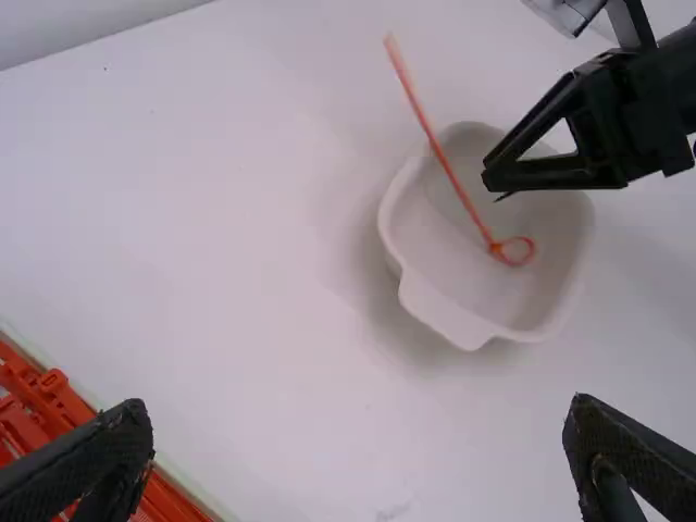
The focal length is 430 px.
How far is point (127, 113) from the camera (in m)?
0.31
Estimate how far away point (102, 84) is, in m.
0.32
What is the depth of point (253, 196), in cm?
30.0
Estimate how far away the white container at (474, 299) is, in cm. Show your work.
Actual size ≈ 14.6 cm
Edges: (396, 177), (568, 307)
Size in the image = √((568 − 396)² + (307 − 177)²) = 216 px
Depth = focal length × actual size / size in the image = 430 × 14.6 / 216 = 29.1 cm
